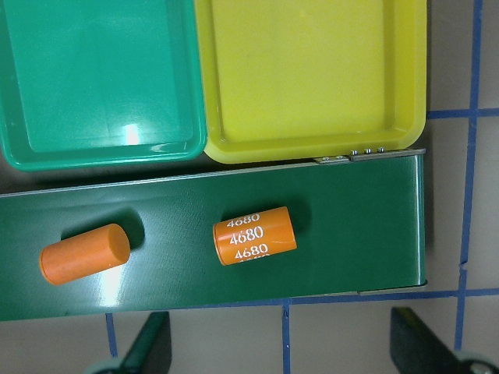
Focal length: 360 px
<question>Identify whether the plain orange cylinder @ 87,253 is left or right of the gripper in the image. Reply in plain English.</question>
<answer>Left, as far as I can tell.</answer>
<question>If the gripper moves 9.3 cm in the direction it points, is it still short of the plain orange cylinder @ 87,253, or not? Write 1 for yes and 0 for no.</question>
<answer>1</answer>
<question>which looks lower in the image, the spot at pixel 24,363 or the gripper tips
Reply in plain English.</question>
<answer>The spot at pixel 24,363 is lower in the image.</answer>
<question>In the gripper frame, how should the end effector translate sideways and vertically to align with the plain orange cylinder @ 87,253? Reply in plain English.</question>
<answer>Move the gripper 18.5 cm to the left and 3.2 cm down.</answer>
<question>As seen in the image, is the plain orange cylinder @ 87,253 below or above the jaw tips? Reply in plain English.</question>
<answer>In the image, the plain orange cylinder @ 87,253 is above the jaw tips.</answer>
